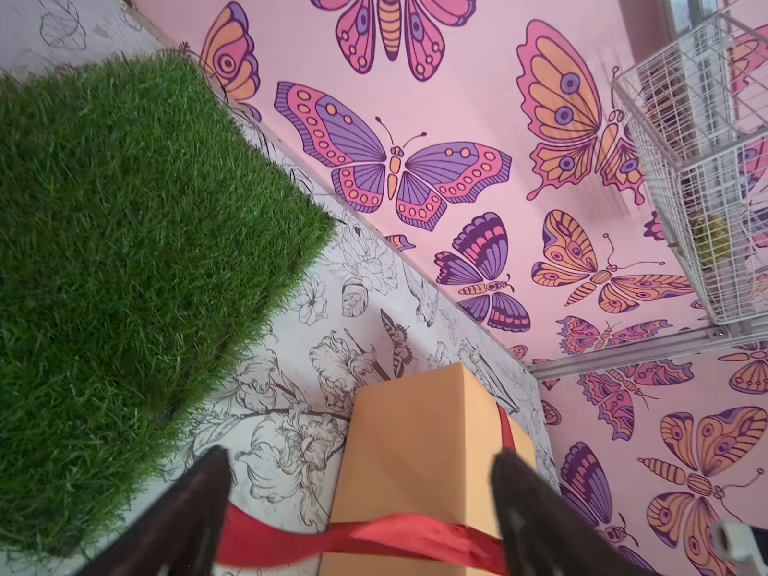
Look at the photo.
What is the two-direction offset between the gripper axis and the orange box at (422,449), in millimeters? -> Right by 49mm, down by 151mm.
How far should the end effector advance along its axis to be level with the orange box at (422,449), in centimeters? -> 12.1cm.
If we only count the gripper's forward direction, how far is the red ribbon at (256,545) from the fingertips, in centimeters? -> 7.1cm.
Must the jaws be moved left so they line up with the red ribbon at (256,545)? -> Yes.
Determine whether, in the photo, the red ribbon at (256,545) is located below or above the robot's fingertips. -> Below.
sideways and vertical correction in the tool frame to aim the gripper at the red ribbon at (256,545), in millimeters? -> Left by 81mm, down by 186mm.
